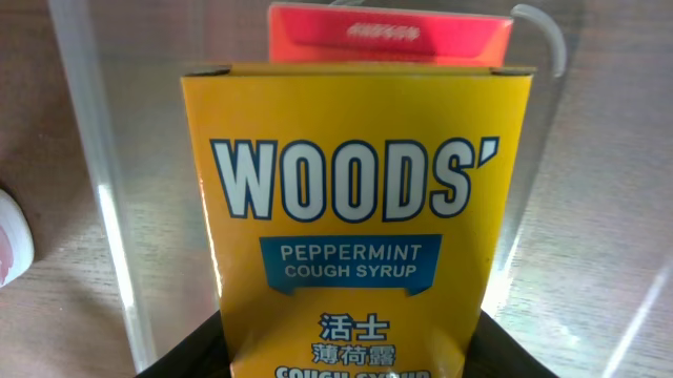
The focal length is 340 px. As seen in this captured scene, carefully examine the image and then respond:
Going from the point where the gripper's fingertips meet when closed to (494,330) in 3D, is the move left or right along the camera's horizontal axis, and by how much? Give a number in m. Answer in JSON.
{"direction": "right", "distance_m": 0.033}

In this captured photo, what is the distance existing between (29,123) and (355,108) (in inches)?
8.20

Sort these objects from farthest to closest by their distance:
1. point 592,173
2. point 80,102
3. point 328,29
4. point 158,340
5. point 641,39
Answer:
point 158,340 > point 80,102 > point 592,173 > point 641,39 > point 328,29

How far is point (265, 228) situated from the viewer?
2.43 inches

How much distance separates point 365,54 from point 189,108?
2.33 inches

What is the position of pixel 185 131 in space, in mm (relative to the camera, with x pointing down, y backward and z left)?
(-28, -168, 73)

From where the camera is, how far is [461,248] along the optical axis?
0.207 ft

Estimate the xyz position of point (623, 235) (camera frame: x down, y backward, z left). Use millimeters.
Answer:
(22, -153, -132)

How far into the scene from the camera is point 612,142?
0.139 m

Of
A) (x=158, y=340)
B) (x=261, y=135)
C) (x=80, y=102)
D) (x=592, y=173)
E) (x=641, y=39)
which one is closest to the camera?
(x=261, y=135)

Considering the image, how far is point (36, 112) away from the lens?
0.579 feet

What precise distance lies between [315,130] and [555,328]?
0.623 feet

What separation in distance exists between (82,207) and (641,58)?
277 mm

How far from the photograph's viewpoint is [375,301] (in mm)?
67

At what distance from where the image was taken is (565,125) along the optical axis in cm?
13.9

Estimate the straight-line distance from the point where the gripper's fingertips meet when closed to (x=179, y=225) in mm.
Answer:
129

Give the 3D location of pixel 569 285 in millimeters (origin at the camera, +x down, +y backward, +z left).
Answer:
(48, -167, -116)

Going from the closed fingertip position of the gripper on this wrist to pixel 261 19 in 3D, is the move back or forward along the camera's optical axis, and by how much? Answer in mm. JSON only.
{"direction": "forward", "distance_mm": 48}

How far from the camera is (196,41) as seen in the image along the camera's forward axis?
5.94 inches

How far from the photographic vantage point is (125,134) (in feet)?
0.570

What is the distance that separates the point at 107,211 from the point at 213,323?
158 mm

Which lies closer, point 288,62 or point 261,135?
point 261,135

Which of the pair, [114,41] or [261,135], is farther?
[114,41]

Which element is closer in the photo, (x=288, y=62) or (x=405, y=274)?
(x=405, y=274)

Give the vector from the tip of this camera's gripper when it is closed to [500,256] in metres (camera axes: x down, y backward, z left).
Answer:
(-0.001, -0.071, -0.082)

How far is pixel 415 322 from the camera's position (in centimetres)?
6.8
